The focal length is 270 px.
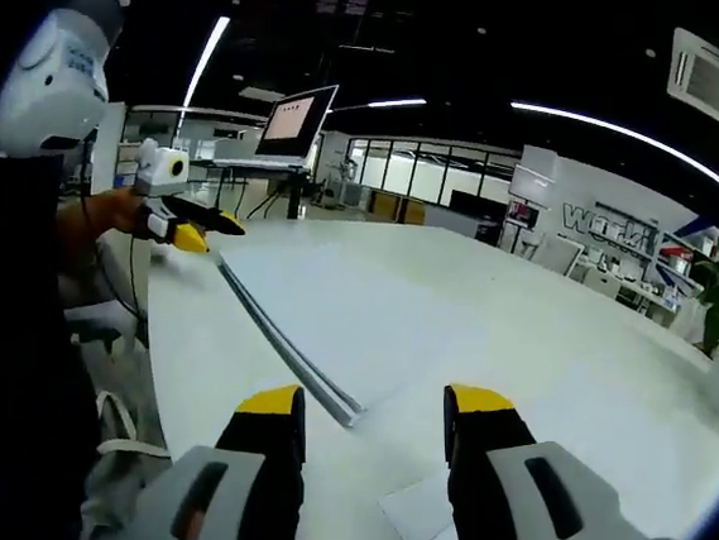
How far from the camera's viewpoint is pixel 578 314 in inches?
17.21

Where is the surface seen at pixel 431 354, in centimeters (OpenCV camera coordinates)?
(6.3, 7.5, 22.1)

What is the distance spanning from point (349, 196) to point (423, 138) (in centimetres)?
215.2

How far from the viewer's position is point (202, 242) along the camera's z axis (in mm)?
266

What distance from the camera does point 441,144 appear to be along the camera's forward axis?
519.4 centimetres

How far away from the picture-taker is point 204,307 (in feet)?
0.77

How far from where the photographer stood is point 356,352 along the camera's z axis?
198 millimetres

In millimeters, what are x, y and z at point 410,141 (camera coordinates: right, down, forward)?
(1088, -2858, 5338)

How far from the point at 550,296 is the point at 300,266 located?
0.57 metres

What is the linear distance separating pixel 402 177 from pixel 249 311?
586.6 cm

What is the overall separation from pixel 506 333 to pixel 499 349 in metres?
0.06

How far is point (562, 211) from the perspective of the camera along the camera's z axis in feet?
12.83

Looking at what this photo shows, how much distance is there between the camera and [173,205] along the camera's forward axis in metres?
0.31

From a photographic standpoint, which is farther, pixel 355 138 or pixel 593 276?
pixel 355 138

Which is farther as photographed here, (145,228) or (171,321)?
(145,228)

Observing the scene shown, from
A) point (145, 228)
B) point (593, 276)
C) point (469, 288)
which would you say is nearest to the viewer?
point (145, 228)

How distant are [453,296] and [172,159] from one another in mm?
457

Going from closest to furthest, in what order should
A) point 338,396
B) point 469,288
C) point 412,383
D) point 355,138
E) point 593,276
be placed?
1. point 338,396
2. point 412,383
3. point 469,288
4. point 593,276
5. point 355,138

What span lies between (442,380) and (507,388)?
6.5cm

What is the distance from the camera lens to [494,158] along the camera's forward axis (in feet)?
16.01

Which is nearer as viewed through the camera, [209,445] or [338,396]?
[209,445]

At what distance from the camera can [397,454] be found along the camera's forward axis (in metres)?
0.13

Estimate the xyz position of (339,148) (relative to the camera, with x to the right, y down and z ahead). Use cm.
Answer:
(-48.9, -280.6, 572.0)
